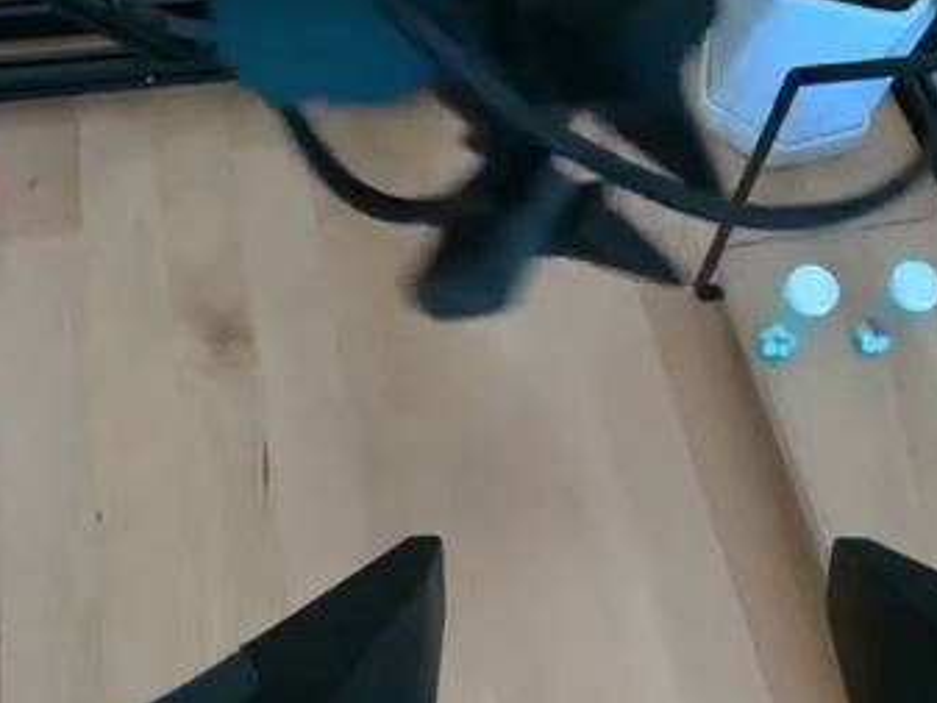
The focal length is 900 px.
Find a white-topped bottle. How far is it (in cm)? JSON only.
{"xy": [913, 290], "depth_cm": 46.4}
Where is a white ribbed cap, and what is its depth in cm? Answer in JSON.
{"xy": [813, 290], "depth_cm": 45.7}
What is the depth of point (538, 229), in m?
0.30
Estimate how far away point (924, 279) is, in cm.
46.7
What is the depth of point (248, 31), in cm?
22.4
